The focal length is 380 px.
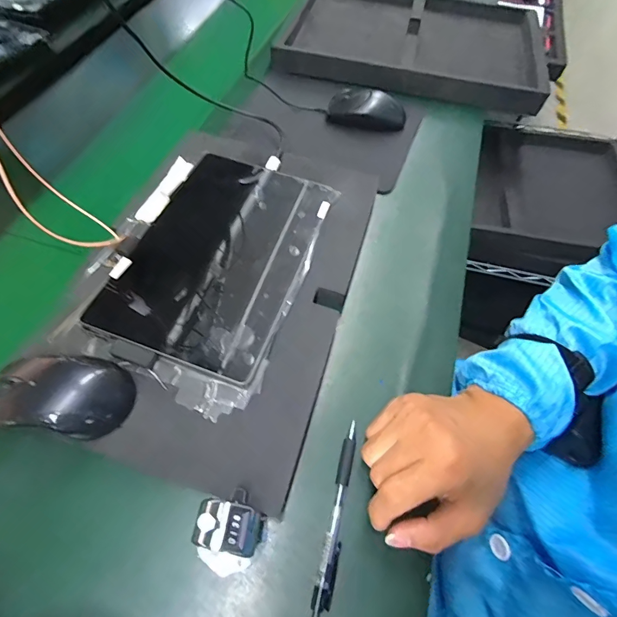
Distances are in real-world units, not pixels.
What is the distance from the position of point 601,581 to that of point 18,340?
86.3 cm

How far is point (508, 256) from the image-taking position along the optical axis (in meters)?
0.634

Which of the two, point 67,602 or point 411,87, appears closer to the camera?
point 67,602

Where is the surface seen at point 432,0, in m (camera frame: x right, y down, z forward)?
(0.232, -0.577, 0.722)

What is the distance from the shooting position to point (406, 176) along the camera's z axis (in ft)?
1.668

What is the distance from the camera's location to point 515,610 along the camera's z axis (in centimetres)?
30.9

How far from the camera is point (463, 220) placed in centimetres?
47.8

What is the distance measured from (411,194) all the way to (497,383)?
27.2cm

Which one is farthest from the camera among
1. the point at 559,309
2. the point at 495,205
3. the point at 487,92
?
the point at 495,205

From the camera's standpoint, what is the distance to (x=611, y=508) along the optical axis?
0.889ft

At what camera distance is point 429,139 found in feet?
1.783

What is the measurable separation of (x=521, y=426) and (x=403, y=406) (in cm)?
9.2

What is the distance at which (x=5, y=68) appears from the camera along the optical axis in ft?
2.071

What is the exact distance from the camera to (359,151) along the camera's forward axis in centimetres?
52.5

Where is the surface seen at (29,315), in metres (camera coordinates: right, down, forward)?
(-0.546, 0.014, 0.718)

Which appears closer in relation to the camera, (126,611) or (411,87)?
(126,611)

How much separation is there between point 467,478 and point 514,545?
122mm

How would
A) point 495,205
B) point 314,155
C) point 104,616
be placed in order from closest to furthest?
point 104,616 → point 314,155 → point 495,205

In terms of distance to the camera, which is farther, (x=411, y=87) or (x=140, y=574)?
(x=411, y=87)

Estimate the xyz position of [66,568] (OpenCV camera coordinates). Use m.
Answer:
(-0.179, 0.192, 0.275)

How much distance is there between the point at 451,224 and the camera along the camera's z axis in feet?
1.536

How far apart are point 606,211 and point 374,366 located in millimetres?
569

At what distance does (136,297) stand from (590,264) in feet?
1.932
